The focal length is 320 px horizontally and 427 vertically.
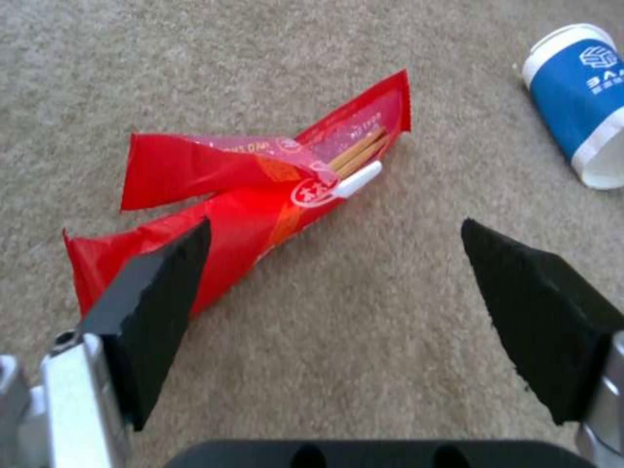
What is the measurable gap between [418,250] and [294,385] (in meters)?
0.110

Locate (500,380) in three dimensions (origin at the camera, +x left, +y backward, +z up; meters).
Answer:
(-0.111, -0.183, -0.065)

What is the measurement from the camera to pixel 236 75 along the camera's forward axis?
254 millimetres

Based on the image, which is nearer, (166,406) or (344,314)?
(166,406)

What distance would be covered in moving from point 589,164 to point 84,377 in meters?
0.373

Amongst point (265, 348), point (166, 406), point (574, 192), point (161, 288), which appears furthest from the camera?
point (574, 192)

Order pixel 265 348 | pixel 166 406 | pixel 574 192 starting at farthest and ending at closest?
pixel 574 192 → pixel 265 348 → pixel 166 406

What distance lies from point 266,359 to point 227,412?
1.04 inches

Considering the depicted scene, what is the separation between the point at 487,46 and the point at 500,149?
5.88 inches

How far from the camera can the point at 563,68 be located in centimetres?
30.1

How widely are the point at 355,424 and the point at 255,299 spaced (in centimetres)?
7.2

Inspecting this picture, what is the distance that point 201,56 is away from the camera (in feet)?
0.835

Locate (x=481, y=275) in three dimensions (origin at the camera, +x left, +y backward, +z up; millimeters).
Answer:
(-61, -113, -11)

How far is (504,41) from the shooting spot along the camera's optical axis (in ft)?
1.289

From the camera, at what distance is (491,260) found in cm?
10.6

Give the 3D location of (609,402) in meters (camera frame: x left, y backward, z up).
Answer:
(-0.066, -0.069, -0.028)

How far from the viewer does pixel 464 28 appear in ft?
1.264

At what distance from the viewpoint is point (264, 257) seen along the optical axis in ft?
0.607

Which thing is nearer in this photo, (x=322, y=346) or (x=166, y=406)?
(x=166, y=406)

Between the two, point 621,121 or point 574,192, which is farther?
point 574,192

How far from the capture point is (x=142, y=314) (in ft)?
0.247

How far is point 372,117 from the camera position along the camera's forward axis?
9.49 inches

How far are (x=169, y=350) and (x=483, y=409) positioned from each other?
0.550 feet
